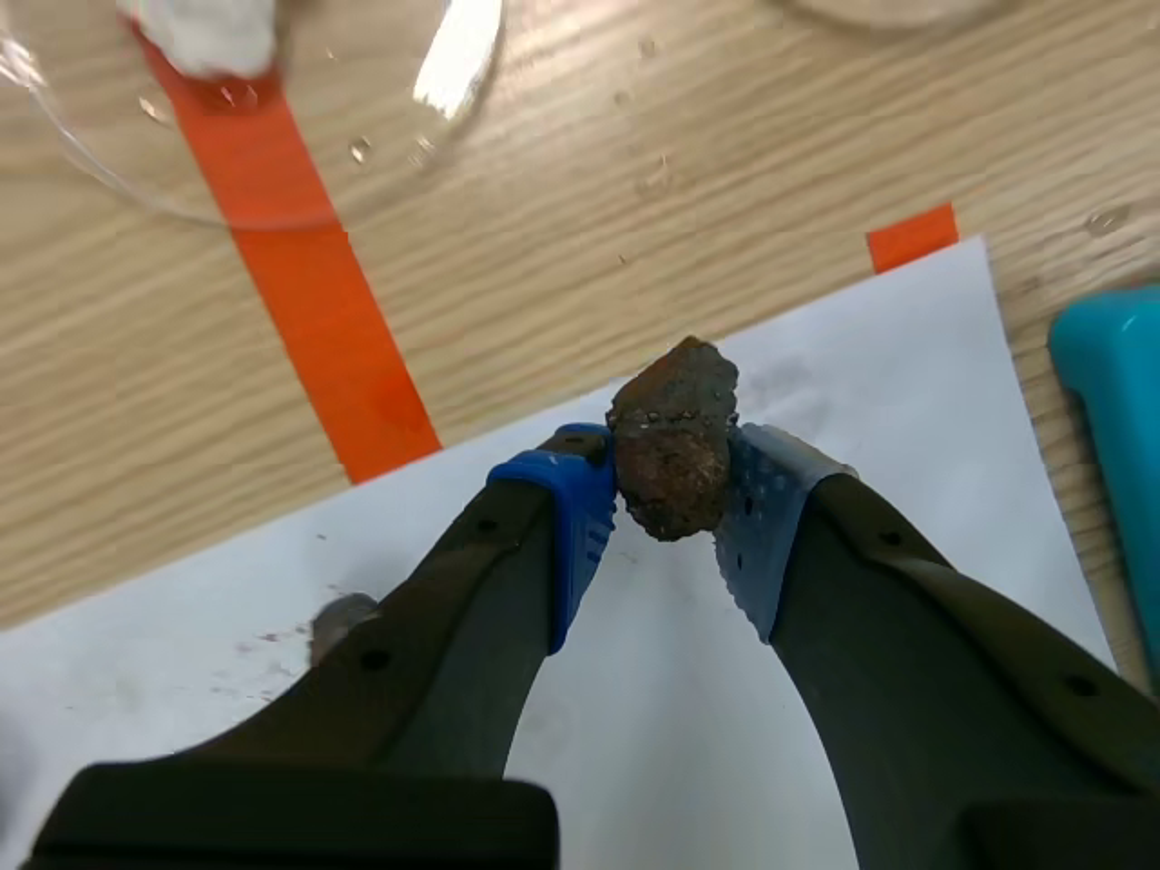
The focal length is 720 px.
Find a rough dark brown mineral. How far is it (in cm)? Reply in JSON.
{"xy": [671, 417], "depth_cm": 13.8}
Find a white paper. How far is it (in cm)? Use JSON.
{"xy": [671, 738], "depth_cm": 15.9}
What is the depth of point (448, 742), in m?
0.080
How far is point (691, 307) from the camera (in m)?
0.148
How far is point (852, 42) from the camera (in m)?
0.143
